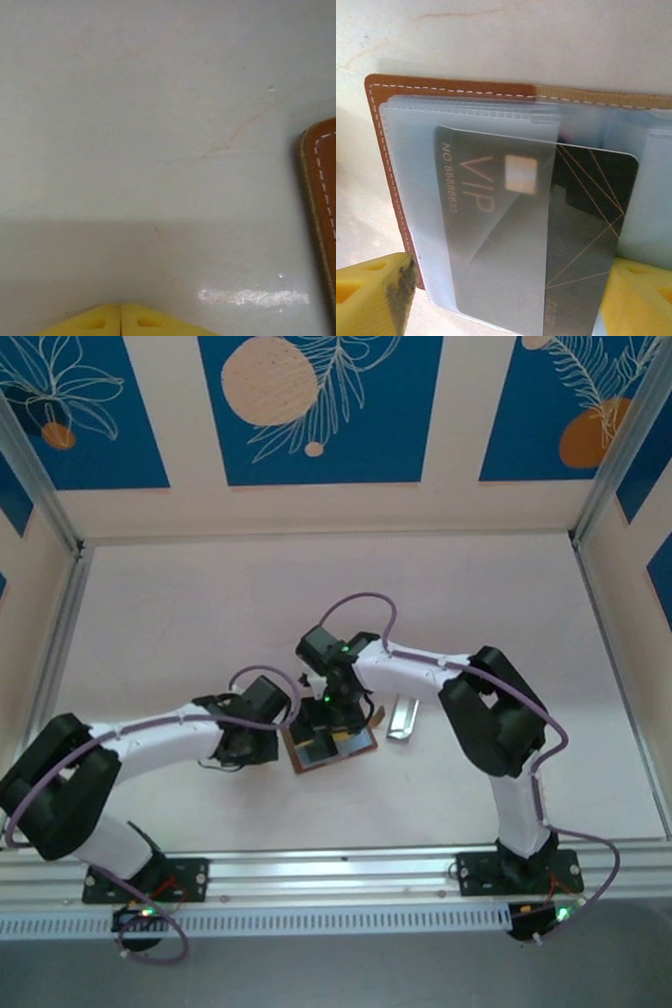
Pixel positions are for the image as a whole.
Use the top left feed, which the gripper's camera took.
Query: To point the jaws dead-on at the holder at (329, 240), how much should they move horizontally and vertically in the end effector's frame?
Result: right: 1.9 inches, up: 0.9 inches
